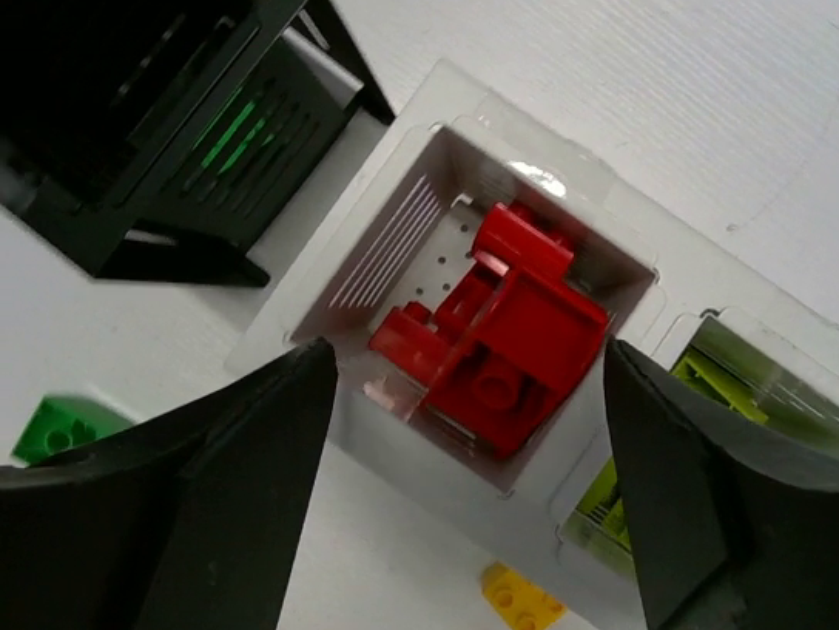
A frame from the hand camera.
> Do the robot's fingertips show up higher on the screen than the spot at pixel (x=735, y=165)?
No.
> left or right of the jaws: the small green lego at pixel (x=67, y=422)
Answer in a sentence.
Pretty sure it's left.
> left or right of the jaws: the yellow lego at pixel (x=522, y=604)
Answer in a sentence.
Pretty sure it's right.
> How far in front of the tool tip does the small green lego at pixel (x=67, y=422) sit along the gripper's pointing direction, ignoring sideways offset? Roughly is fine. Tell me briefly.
Looks like 4cm.
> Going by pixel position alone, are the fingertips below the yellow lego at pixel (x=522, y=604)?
No.
